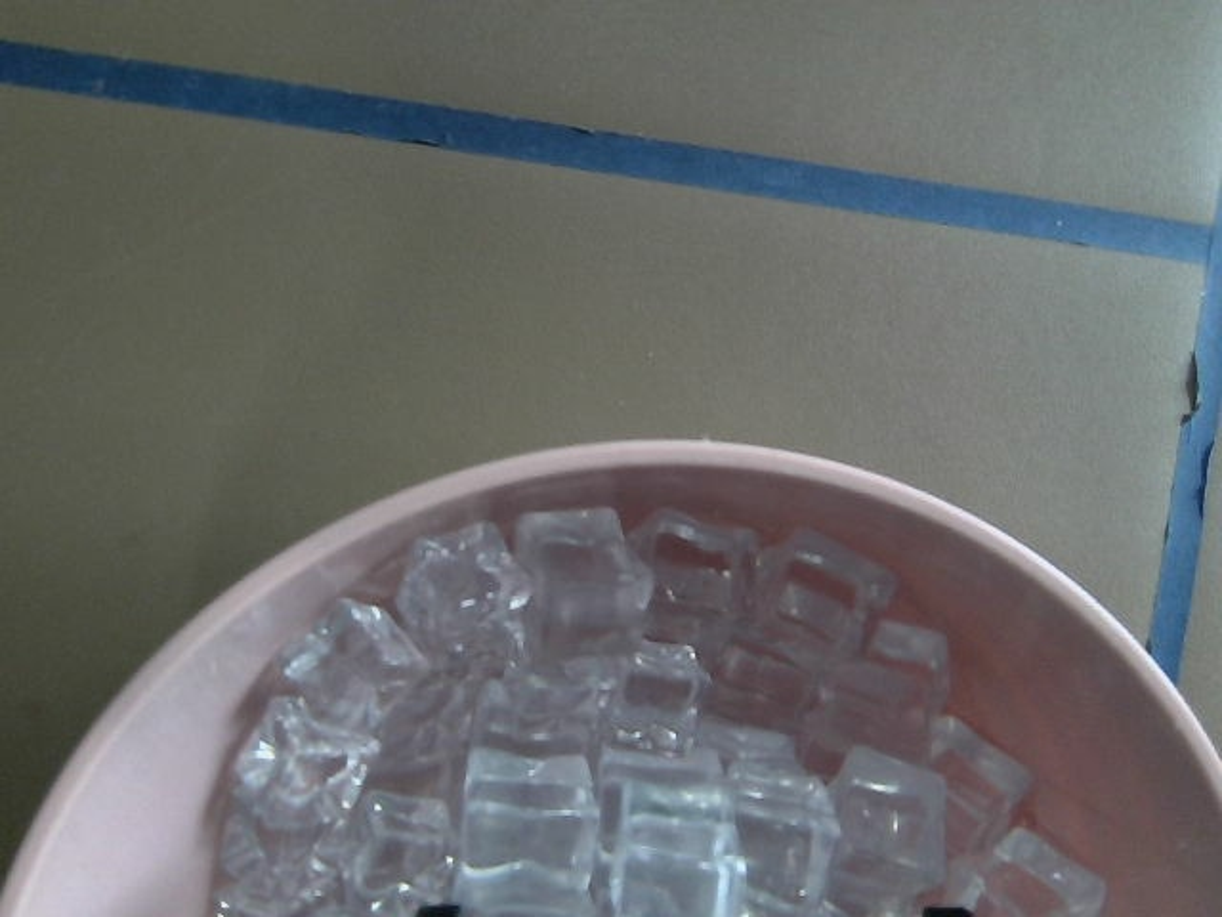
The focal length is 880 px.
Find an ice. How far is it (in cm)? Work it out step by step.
Pixel: (592, 583)
Edges: (577, 511), (593, 654)
Size in pixels = sqrt((593 - 577)**2 + (654 - 511)**2) = 144 px
Physical size ~ 2.9 cm
Depth = focal length * physical size / size in pixels = 880 * 2.9 / 144 = 17.7 cm
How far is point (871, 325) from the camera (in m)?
0.229
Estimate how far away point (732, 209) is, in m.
0.225
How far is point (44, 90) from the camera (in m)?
0.212
